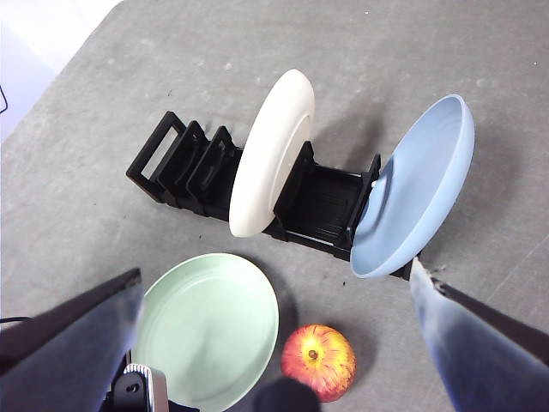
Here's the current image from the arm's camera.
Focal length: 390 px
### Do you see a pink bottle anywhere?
No

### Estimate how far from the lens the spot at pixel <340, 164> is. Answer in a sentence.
The spot at pixel <340, 164> sits 542 mm from the camera.

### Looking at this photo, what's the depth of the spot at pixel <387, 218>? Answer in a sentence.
Along the camera's viewing axis, the spot at pixel <387, 218> is 448 mm out.

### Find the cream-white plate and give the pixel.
<270, 154>

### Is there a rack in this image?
Yes

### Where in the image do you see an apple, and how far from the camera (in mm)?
<317, 361>, 366 mm

